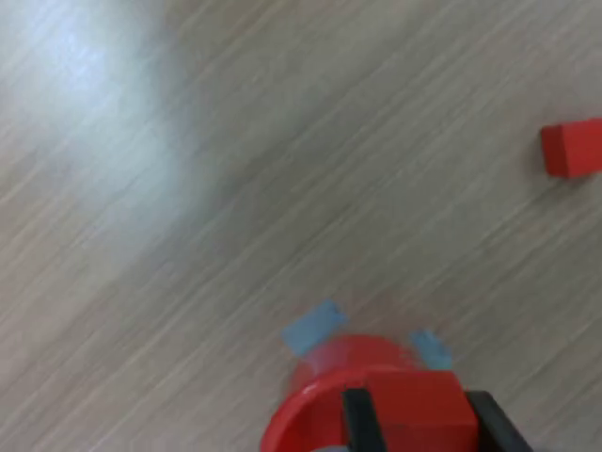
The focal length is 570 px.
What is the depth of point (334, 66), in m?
0.291
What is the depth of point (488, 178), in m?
0.296
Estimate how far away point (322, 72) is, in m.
0.292
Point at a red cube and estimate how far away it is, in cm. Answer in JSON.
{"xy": [571, 145], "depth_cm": 26.7}
